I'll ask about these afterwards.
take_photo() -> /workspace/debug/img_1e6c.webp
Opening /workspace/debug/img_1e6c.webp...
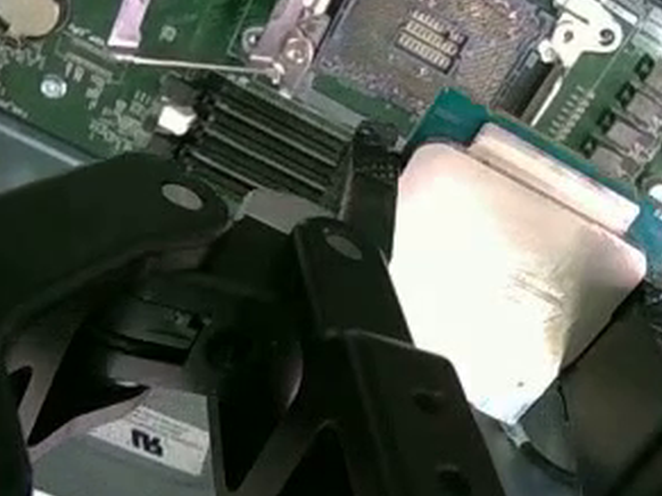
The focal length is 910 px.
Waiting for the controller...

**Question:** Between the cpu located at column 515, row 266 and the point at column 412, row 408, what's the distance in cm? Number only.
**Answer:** 6.7

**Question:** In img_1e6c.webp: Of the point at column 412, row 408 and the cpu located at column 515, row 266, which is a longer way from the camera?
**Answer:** cpu located at column 515, row 266

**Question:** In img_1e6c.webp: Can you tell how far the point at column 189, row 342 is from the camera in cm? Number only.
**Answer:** 10.5

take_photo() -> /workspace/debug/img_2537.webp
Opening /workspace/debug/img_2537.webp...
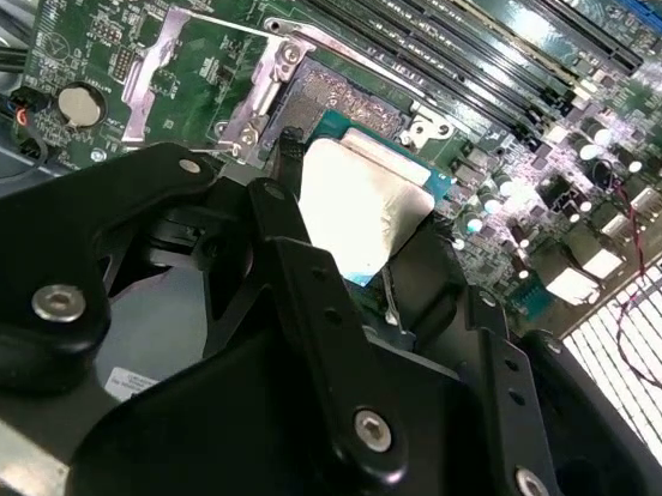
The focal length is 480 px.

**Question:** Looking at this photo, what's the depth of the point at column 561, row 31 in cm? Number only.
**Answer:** 20.3

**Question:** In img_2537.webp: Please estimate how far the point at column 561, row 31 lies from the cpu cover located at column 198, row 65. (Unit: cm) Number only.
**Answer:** 16.3

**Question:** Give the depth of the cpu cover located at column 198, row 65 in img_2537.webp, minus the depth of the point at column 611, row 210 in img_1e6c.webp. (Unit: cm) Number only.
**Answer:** 7.9

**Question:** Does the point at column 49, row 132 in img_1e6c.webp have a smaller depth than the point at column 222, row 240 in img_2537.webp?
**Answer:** nope

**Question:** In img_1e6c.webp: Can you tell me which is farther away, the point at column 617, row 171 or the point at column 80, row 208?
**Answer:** point at column 617, row 171

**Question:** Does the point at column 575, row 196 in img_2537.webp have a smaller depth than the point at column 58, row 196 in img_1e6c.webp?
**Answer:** nope

